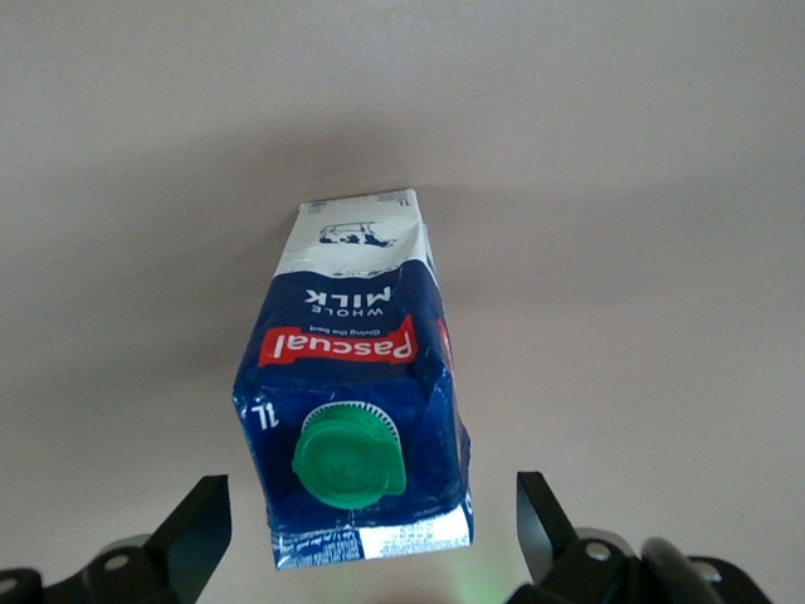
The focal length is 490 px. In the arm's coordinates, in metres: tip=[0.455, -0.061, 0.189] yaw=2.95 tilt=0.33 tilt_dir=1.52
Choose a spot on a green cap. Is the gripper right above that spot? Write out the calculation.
Green cap: at (350, 463)
Going straight down, the gripper lands at: (373, 481)
Error right in the picture: about -0.006 m
Error up in the picture: about 0.018 m
Picture right, in the arm's axes = (cos(yaw), sin(yaw)) = (cos(2.95), sin(2.95)) = (-0.982, 0.190)
Picture up, in the arm's axes = (-sin(yaw), cos(yaw)) = (-0.190, -0.982)
Move = error right * picture right + error up * picture up = -0.006 * (-0.982, 0.190) + 0.018 * (-0.190, -0.982) = (0.002, -0.019) m
Goal = tip + move = (0.455, -0.061) + (0.002, -0.019) = (0.457, -0.080) m
Length of the move = sqrt(0.002^2 + (-0.019)^2) = 0.019 m
Lined up (within 0.02 m)? 0.019 < 0.02, so yes
